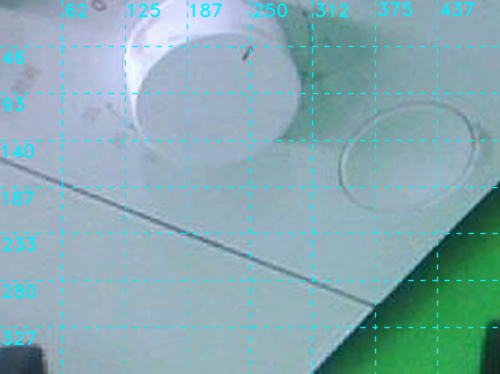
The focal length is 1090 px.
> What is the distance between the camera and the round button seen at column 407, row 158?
approx. 26.6 centimeters
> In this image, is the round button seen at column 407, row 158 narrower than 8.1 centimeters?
yes
